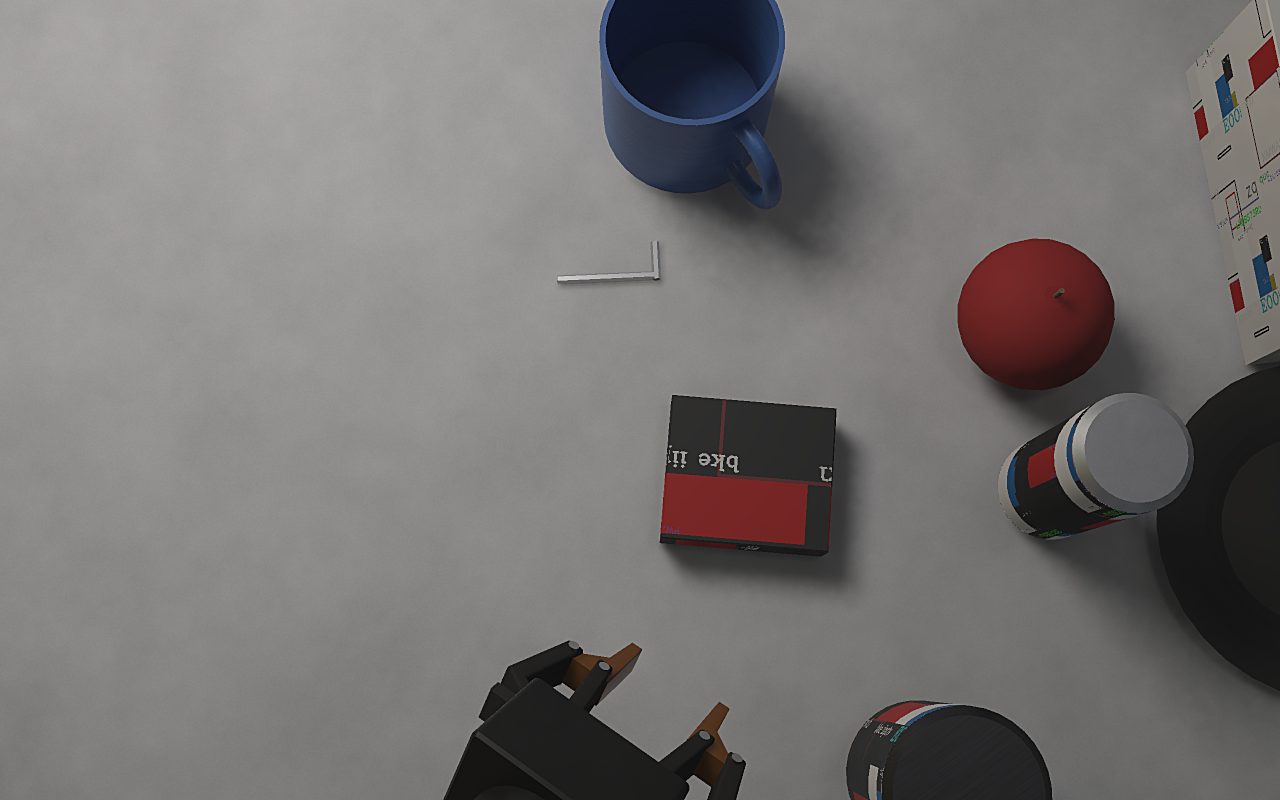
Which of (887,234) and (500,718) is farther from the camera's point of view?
(887,234)

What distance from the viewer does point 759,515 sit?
69.7 centimetres

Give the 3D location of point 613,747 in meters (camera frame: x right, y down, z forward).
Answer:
(-0.009, 0.122, 0.486)

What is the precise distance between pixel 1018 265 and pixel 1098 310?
0.04 metres

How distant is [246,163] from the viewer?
76.2 centimetres

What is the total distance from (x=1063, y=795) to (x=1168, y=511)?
0.15m

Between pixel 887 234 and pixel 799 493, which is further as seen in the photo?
pixel 887 234

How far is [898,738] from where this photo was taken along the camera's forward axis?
1.972ft

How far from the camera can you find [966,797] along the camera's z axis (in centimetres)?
59.2

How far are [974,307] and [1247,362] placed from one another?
0.17 meters

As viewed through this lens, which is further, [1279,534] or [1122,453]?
[1279,534]

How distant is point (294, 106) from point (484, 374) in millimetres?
188

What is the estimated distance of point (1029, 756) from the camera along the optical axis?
1.955 ft

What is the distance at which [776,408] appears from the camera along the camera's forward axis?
0.71 m

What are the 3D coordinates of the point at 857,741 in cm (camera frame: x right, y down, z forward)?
(10.8, 17.0, 68.7)

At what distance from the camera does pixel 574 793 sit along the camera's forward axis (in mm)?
460

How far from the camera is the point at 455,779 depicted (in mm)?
477
